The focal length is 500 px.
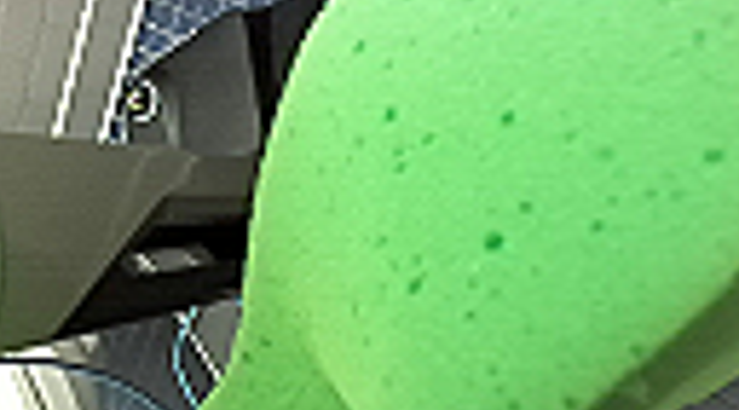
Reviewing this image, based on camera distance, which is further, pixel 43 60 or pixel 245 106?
pixel 43 60

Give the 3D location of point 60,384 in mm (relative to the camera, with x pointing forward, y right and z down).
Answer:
(585, -383, 222)

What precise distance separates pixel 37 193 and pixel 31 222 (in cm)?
1.1

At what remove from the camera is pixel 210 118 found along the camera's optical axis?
599mm

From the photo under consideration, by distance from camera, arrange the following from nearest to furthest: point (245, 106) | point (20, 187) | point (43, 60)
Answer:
1. point (20, 187)
2. point (245, 106)
3. point (43, 60)

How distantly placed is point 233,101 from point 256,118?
4.4 centimetres

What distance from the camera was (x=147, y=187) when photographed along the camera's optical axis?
0.214 m

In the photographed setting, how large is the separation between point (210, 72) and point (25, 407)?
0.462m

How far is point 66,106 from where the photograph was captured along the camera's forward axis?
3.786 ft

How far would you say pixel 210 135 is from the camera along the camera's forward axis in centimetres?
59.6

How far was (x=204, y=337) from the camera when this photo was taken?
570 mm

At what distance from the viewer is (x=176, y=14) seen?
100.4 cm

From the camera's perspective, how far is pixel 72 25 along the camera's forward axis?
1.096 meters

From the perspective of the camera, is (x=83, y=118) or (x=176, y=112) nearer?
(x=176, y=112)

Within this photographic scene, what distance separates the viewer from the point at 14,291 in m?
0.158

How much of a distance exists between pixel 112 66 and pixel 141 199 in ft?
3.428

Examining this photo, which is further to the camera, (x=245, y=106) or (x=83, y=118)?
(x=83, y=118)

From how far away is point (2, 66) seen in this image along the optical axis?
1.014 metres

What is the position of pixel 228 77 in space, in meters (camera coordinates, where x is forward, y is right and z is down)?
(0.592, -0.167, -0.149)

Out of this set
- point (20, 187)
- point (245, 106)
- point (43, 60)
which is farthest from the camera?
point (43, 60)

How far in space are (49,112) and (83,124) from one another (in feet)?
0.270

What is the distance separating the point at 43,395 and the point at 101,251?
0.533 metres

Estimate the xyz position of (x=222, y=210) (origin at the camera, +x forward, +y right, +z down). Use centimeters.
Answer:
(24.7, -7.3, 0.3)
